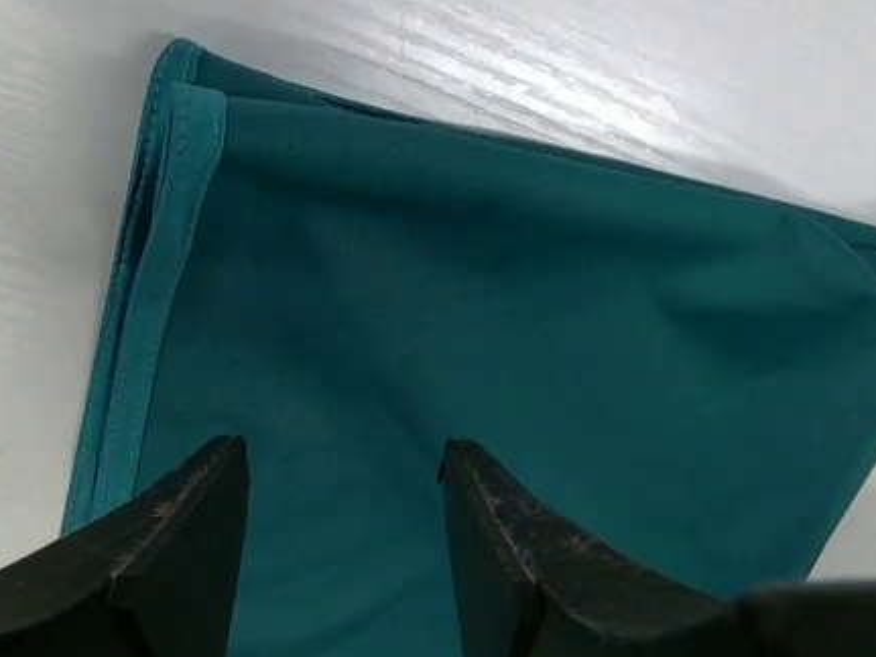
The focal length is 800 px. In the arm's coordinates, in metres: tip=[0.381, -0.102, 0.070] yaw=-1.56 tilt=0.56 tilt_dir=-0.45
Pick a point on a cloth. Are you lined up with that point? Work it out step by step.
Cloth: pixel (354, 283)
Where the gripper would land: (290, 346)
Gap right in the picture ~ 0.017 m
Gap up in the picture ~ 0.016 m
Picture right, in the arm's axes = (cos(yaw), sin(yaw)) = (cos(-1.56), sin(-1.56)) = (0.011, -1.000)
Picture up, in the arm's axes = (-sin(yaw), cos(yaw)) = (1.000, 0.011)
Move = gap right * picture right + gap up * picture up = 0.017 * (0.011, -1.000) + 0.016 * (1.000, 0.011) = (0.016, -0.017) m
New position = tip + move = (0.381, -0.102) + (0.016, -0.017) = (0.397, -0.119) m
Length of the move = sqrt(0.016**2 + (-0.017)**2) = 0.023 m
Lined up (within 0.02 m)? 0.023 >= 0.02, so no
